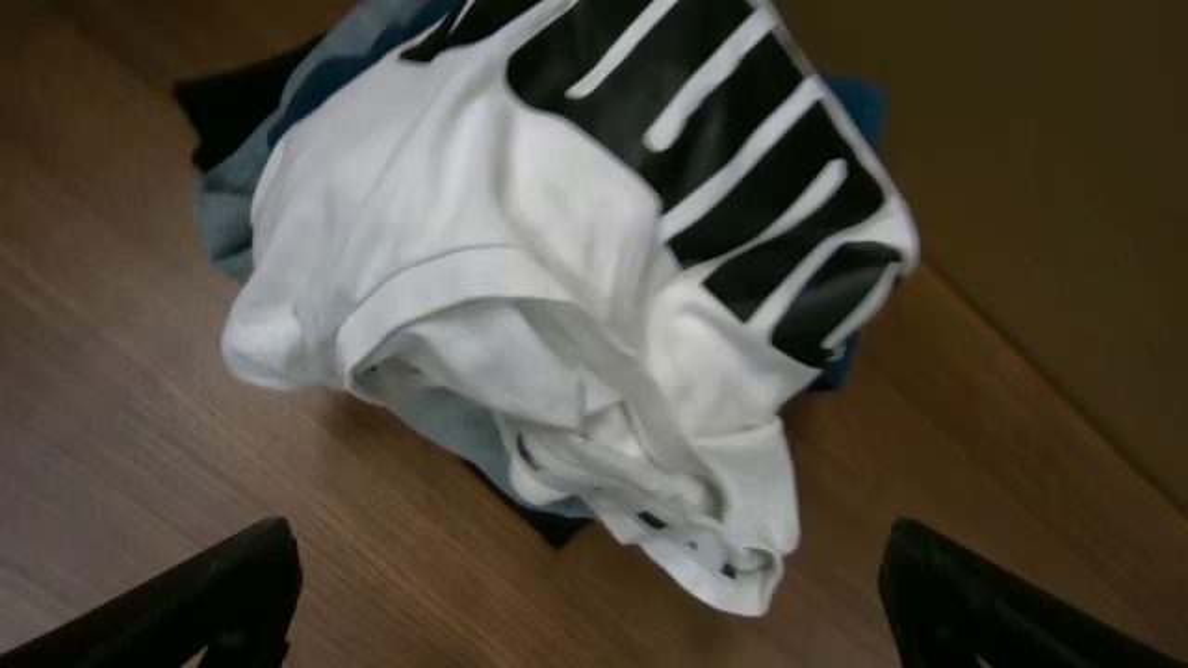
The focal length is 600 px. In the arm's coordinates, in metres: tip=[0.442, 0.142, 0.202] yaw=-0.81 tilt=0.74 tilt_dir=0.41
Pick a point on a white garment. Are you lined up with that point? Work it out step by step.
White garment: at (472, 271)
Where the gripper would land if lowered straight down: (460, 499)
Gap right in the image ~ -0.014 m
Gap up in the image ~ 0.066 m
Image right, in the arm's axes = (cos(yaw), sin(yaw)) = (cos(-0.81), sin(-0.81)) = (0.689, -0.724)
Image up, in the arm's axes = (-sin(yaw), cos(yaw)) = (0.724, 0.689)
Move = gap right * image right + gap up * image up = -0.014 * (0.689, -0.724) + 0.066 * (0.724, 0.689) = (0.038, 0.056) m
Target = tip + move = (0.442, 0.142) + (0.038, 0.056) = (0.480, 0.198) m
Length of the move = sqrt(0.038**2 + 0.056**2) = 0.068 m
Lined up (within 0.02 m)? 0.068 >= 0.02, so no
